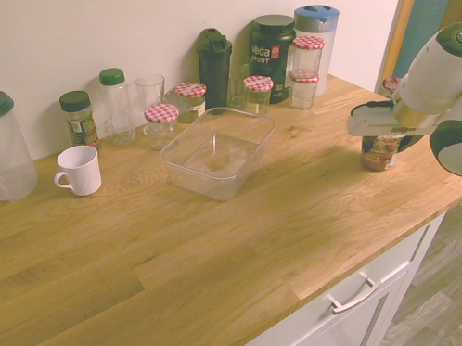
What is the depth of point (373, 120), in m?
0.664
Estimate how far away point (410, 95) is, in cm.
58.3
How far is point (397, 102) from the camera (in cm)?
61.8
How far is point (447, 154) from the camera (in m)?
0.506
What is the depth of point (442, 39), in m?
0.503
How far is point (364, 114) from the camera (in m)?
0.662
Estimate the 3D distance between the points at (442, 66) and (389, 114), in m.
0.157
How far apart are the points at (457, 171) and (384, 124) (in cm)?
19.0
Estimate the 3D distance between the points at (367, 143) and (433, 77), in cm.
25.7
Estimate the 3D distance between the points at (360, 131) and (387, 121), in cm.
5.1
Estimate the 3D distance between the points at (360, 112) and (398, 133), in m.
0.102
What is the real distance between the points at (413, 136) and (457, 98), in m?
0.189
